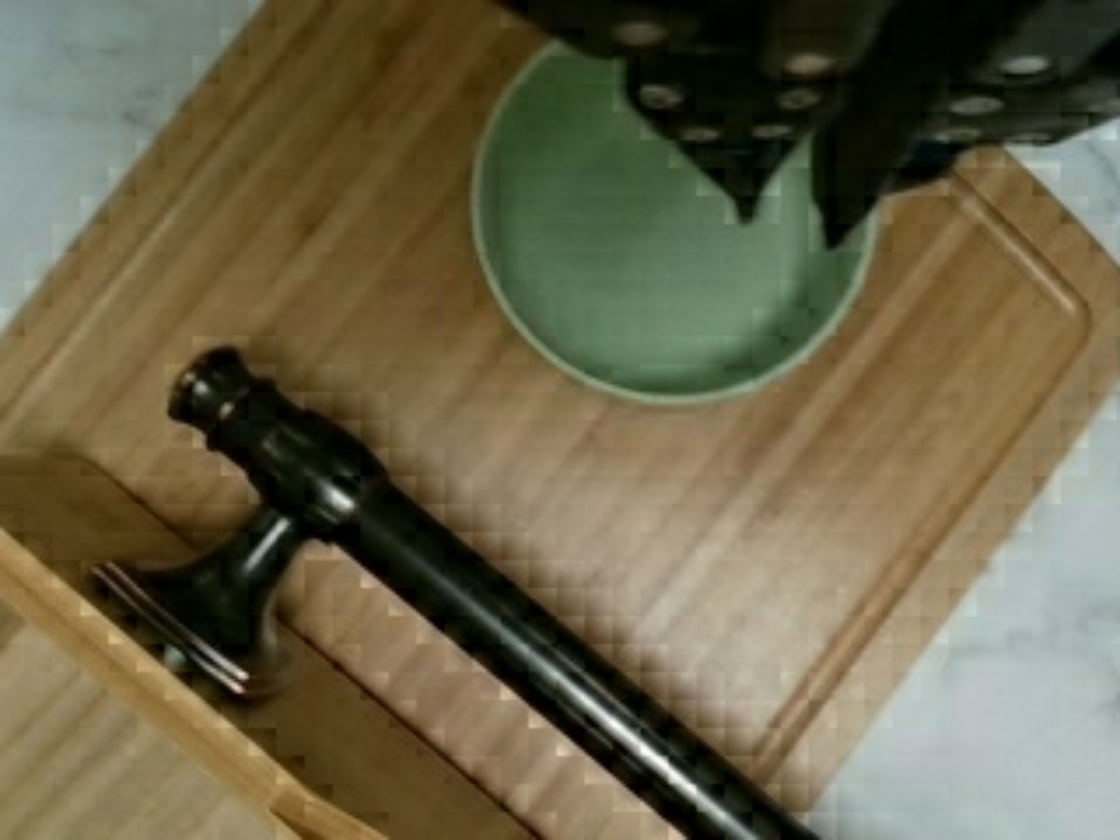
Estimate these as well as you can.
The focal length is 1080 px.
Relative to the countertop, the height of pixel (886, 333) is 18 millimetres.
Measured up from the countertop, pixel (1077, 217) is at 20 millimetres.
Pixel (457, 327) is 17 millimetres above the countertop.
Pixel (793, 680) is 20 millimetres above the countertop.
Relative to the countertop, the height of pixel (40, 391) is 19 millimetres.
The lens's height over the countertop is 369 millimetres.
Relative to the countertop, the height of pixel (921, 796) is 0 millimetres.
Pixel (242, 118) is 18 millimetres above the countertop.
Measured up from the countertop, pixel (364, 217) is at 17 millimetres.
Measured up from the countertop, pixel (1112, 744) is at 0 millimetres.
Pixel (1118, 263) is 20 millimetres above the countertop.
